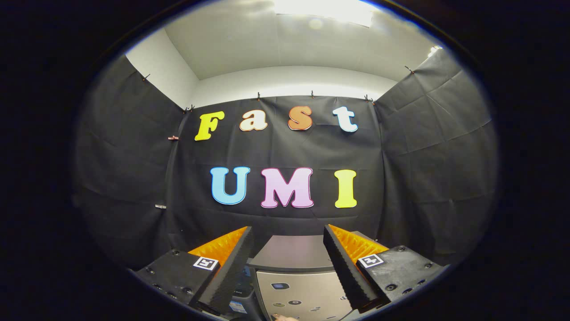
Question: What's the camera's distance to the small square black-and-white marker located at 205,263?
A. 59 millimeters
B. 29 millimeters
C. 119 millimeters
Answer: A

Question: Which is closer to the camera if you compare the spot at 335,68 and the spot at 170,211?
A. the spot at 170,211
B. the spot at 335,68
Answer: A

Question: Is the spot at 182,87 further back in the scene than the spot at 222,159?
A. Yes
B. No
Answer: A

Question: How far back from the spot at 258,225 is the spot at 216,140 along the optical axis?
A. 195 millimeters
B. 108 millimeters
C. 60 millimeters
Answer: A

Question: Estimate how far from the lens the spot at 381,151 is.
A. 1465 millimeters
B. 967 millimeters
C. 421 millimeters
D. 638 millimeters
Answer: B

Question: Measure the straight-line distance from the spot at 381,151 to the small square black-and-white marker located at 205,263.
A. 189 millimeters
B. 350 millimeters
C. 651 millimeters
D. 1211 millimeters
Answer: D

